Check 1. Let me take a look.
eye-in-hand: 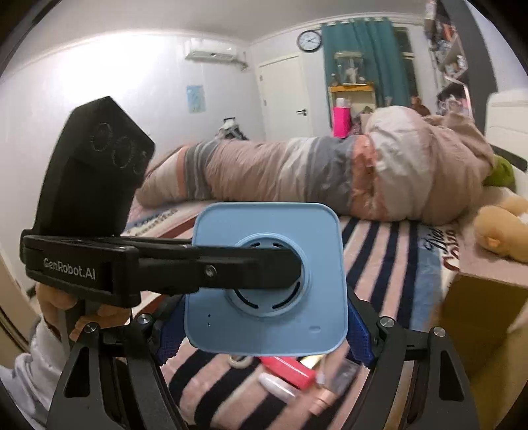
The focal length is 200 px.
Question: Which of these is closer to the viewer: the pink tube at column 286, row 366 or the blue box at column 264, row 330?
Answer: the blue box

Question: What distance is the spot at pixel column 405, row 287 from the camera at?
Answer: 330 millimetres

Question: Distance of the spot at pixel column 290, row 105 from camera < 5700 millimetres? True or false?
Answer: true

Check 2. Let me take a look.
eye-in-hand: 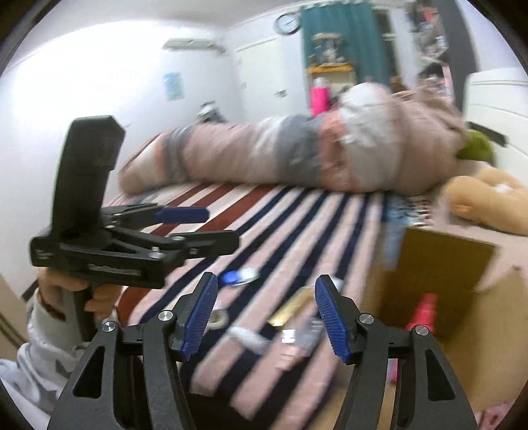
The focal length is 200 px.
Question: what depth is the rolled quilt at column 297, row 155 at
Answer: 622 millimetres

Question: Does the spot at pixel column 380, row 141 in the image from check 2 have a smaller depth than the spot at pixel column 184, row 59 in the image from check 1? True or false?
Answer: true

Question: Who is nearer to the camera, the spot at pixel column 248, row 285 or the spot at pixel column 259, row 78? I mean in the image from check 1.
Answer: the spot at pixel column 248, row 285

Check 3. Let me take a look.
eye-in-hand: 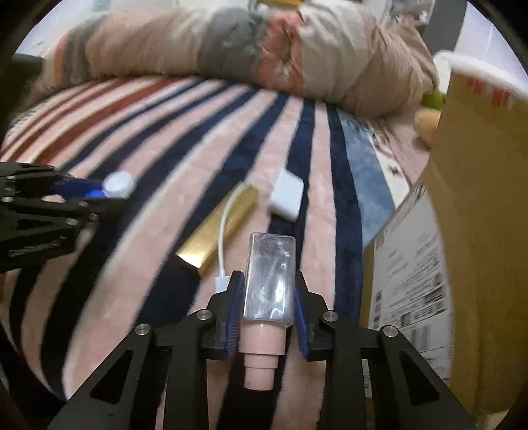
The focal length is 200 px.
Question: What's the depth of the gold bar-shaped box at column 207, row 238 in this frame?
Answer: 139 millimetres

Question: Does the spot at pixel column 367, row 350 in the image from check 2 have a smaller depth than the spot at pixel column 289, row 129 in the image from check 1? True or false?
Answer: true

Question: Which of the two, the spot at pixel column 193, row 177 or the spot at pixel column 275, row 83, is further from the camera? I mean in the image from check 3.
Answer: the spot at pixel column 275, row 83

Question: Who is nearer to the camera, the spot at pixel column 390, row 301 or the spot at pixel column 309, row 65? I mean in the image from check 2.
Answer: the spot at pixel column 390, row 301

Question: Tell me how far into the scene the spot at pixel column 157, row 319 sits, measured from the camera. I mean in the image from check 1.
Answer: 71 millimetres

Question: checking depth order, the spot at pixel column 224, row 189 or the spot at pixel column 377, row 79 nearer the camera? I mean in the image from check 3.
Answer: the spot at pixel column 224, row 189

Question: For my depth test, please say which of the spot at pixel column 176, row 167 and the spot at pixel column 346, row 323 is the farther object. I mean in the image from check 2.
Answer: the spot at pixel column 176, row 167

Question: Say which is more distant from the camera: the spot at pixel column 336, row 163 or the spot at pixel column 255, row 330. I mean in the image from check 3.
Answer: the spot at pixel column 336, row 163

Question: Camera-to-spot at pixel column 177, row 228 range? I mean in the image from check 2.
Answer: 580 millimetres

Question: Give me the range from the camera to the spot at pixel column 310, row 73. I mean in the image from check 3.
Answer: 375 millimetres

